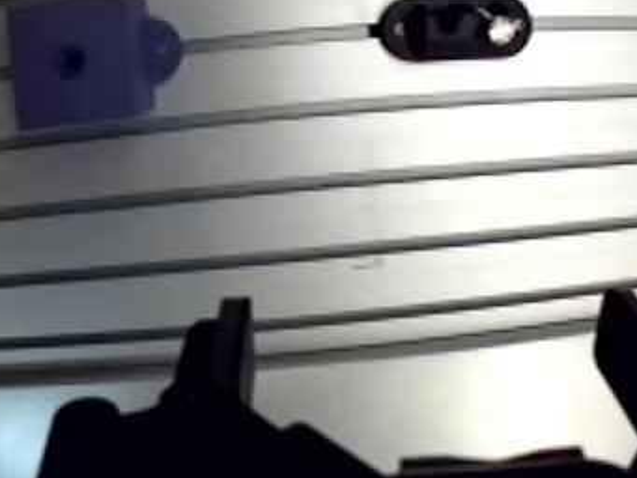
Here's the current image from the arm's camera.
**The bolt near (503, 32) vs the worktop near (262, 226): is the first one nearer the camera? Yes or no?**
Yes.

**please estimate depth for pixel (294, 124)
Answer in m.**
0.478 m, roughly.

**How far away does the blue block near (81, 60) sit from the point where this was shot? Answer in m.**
The blue block near (81, 60) sits about 0.402 m away.

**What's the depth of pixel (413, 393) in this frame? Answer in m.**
Around 0.527 m.

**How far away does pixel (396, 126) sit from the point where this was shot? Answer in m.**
Roughly 0.482 m from the viewpoint.

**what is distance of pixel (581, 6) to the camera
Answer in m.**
Close to 0.466 m.

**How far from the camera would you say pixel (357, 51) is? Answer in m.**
Roughly 0.467 m.

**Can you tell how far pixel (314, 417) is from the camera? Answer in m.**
The depth is 0.527 m.

